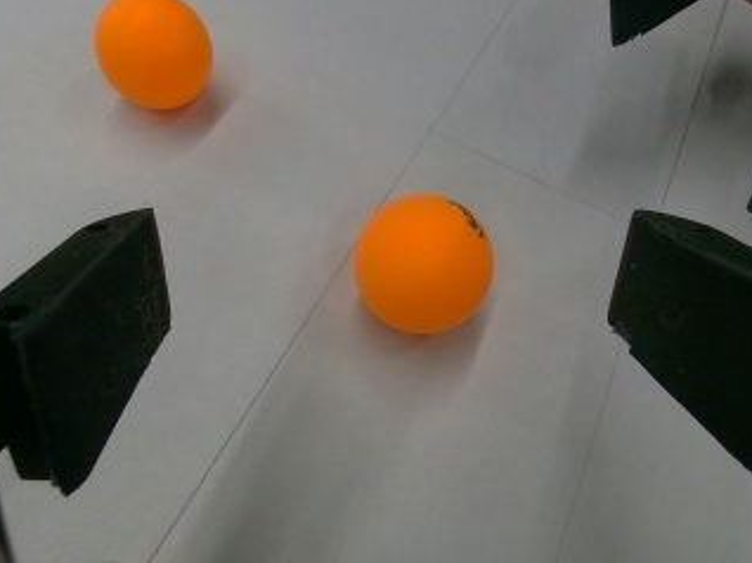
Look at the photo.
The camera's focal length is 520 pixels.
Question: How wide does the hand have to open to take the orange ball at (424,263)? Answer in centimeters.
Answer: That'd be about 3.8 centimetres.

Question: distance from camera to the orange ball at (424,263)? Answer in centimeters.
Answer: I'd estimate 13.3 centimetres.

